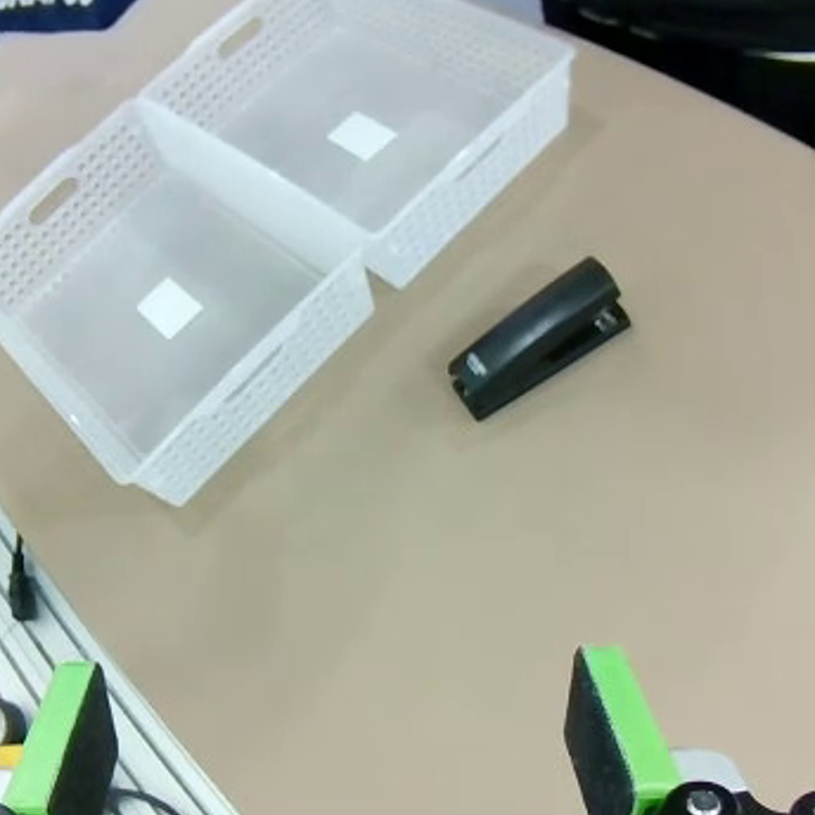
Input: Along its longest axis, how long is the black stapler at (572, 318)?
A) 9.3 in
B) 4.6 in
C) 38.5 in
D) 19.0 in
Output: B
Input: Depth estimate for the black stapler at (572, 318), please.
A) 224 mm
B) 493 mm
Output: B
